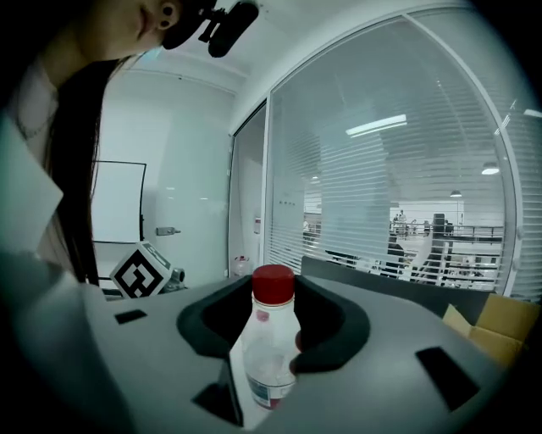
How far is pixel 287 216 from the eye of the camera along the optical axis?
80.1 centimetres

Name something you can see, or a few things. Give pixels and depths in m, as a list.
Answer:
- red screw cap (273, 286): 0.093 m

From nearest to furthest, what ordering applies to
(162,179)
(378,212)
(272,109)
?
(378,212) < (272,109) < (162,179)

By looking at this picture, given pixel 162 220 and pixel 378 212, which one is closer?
pixel 378 212

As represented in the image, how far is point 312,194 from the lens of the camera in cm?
66.4

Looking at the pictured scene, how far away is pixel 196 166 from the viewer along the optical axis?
1425 millimetres

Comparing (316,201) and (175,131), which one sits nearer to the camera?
(316,201)

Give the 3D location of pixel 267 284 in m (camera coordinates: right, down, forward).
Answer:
(-0.004, 0.058, 0.094)

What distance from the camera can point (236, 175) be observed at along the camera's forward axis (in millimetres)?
1810

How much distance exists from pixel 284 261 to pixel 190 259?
4.076ft

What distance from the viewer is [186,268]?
131.7 centimetres

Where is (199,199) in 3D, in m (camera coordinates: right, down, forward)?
(-0.908, -0.162, 1.457)

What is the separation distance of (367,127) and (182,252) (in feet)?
6.309

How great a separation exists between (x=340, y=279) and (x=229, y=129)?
2.158 metres

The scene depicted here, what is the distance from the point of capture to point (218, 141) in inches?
62.84

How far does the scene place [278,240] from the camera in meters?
0.858

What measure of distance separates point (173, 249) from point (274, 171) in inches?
56.14

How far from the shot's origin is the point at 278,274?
0.098 metres
